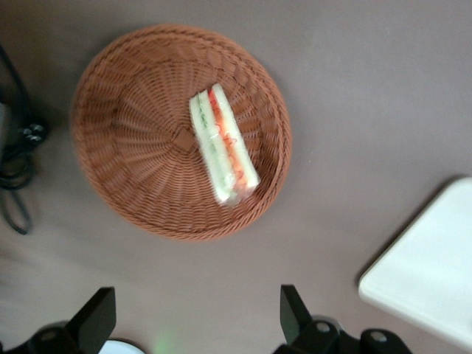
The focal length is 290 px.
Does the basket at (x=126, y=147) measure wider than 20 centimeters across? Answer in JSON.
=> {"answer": true}
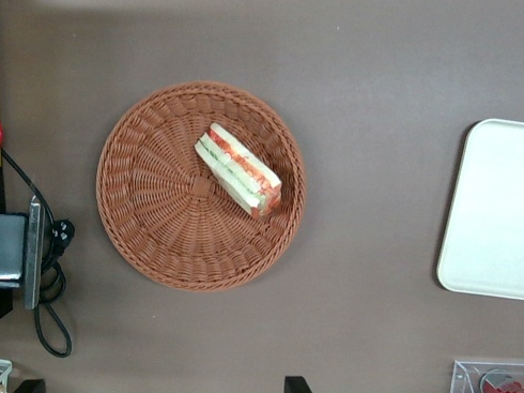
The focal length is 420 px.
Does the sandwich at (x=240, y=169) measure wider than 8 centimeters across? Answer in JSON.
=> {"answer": false}
